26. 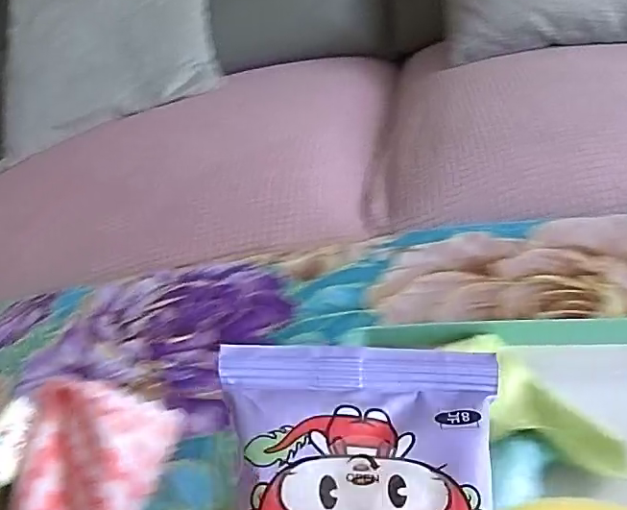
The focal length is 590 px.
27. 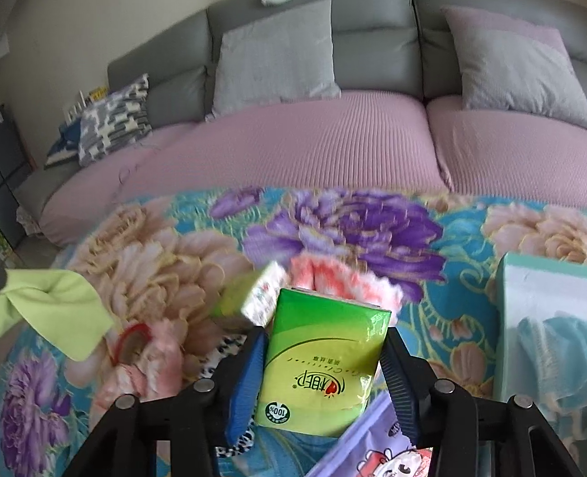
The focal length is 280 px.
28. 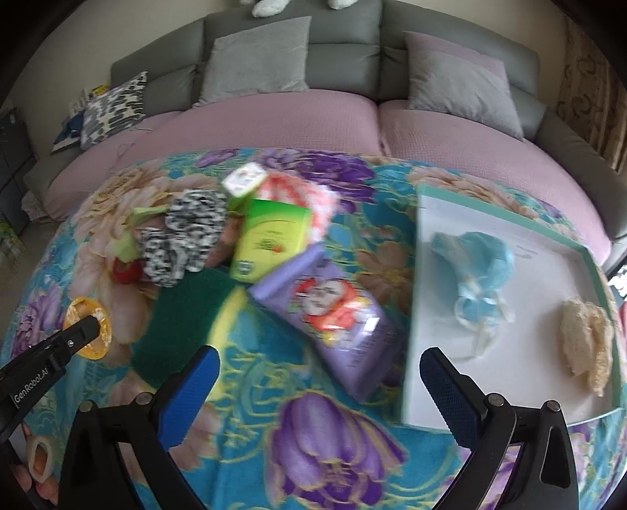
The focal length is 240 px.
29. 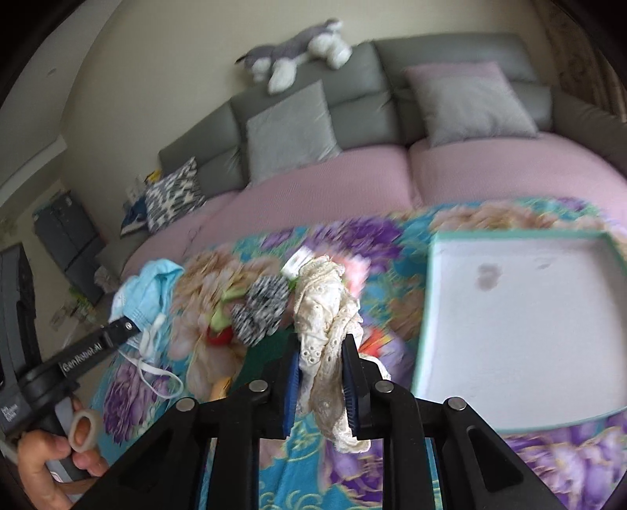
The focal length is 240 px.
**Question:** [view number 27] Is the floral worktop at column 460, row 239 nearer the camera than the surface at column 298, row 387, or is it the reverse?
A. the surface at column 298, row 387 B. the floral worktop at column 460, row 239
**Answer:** A

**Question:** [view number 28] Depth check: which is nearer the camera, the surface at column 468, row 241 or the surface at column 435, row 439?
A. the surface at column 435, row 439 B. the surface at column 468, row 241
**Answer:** A

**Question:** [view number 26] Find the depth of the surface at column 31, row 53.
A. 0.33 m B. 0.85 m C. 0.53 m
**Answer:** B

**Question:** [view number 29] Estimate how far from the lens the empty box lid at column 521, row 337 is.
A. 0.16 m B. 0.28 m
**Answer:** A

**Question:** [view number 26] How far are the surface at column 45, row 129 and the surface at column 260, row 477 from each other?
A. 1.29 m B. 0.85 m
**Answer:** B

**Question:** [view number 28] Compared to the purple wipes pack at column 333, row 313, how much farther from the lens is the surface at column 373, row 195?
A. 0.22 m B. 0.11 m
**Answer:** B

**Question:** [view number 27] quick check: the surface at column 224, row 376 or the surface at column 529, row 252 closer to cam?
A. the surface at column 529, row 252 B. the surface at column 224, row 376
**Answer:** B

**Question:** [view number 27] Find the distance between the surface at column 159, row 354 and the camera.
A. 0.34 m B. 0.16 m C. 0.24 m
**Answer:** B

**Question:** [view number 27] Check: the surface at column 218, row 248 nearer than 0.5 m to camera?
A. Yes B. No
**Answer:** A

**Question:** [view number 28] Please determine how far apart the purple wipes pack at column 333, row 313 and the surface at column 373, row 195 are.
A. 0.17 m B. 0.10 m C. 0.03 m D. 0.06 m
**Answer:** A

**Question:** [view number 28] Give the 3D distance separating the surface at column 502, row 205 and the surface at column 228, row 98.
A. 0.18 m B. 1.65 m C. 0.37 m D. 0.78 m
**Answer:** D

